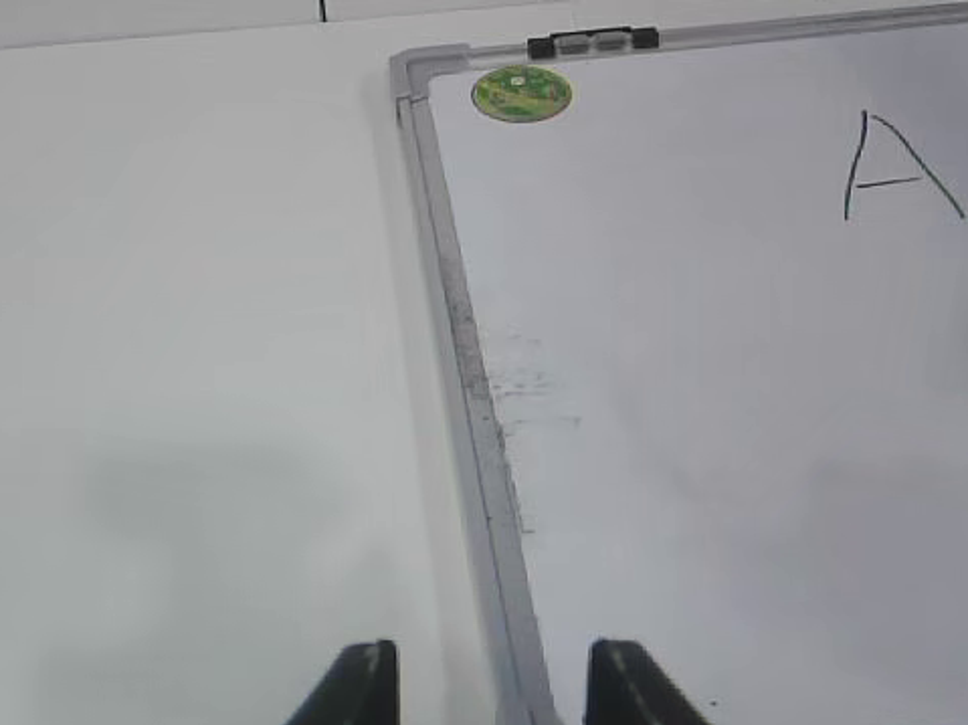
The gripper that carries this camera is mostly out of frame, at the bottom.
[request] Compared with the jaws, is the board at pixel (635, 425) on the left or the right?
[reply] right
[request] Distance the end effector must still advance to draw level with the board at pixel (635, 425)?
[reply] 274 millimeters
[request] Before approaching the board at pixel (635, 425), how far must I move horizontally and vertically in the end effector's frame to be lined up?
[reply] right by 61 millimeters, down by 60 millimeters
